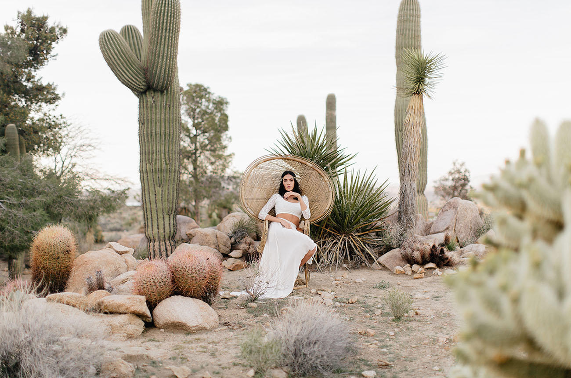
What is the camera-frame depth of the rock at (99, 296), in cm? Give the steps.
Opposite edges: (90, 306), (108, 291)
True size across the line of sight ~ 23.5 cm
Apparent size = sqrt((108 - 90)**2 + (306 - 291)**2) = 23 px
Focal length ~ 440 px
Depth = focal length * true size / apparent size = 440 * 23.5 / 23 = 449.6 cm
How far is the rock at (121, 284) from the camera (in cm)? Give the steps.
Opposite edges: (109, 282), (133, 282)
True size across the line of sight ~ 28.7 cm
Apparent size = 133 - 109 = 24 px
Depth = focal length * true size / apparent size = 440 * 28.7 / 24 = 526.2 cm
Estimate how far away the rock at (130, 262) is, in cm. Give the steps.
Opposite edges: (126, 253), (134, 270)
True size across the line of sight ~ 28.3 cm
Apparent size = sqrt((134 - 126)**2 + (270 - 253)**2) = 19 px
Depth = focal length * true size / apparent size = 440 * 28.3 / 19 = 655.4 cm
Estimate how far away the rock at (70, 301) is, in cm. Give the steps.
Opposite edges: (47, 295), (89, 306)
True size across the line of sight ~ 41.2 cm
Apparent size = sqrt((89 - 47)**2 + (306 - 295)**2) = 43 px
Depth = focal length * true size / apparent size = 440 * 41.2 / 43 = 421.6 cm
